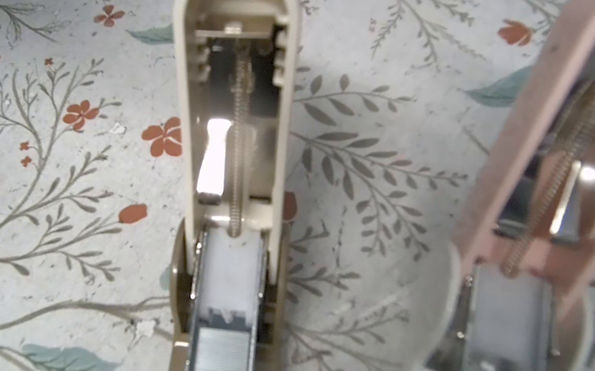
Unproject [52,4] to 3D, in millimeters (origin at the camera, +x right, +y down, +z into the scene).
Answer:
(-109, -76, 166)

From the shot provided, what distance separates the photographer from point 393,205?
129 mm

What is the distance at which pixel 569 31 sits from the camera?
79 millimetres

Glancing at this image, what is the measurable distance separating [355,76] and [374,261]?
66 millimetres

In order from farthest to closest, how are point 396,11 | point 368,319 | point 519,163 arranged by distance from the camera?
point 396,11 → point 368,319 → point 519,163

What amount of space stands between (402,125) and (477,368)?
0.08m

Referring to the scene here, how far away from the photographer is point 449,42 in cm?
16.3

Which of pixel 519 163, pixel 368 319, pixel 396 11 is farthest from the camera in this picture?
pixel 396 11

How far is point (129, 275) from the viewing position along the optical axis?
0.363 feet

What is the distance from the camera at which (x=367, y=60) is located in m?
0.16

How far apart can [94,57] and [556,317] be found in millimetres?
164

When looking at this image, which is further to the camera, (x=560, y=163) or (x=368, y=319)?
(x=368, y=319)

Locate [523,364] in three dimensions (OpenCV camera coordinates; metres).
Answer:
(0.046, 0.035, 0.092)

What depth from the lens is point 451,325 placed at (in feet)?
0.31

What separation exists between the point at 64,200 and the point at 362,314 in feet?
0.33

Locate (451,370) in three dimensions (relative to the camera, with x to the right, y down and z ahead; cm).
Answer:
(3.2, 3.8, 9.3)

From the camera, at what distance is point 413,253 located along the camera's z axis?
122 millimetres

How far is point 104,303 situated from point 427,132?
114mm

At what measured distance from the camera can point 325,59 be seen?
0.515ft

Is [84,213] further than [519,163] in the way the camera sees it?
Yes

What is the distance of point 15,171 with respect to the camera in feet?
0.41

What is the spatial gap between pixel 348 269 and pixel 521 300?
4.0cm

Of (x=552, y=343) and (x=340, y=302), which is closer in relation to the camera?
(x=552, y=343)
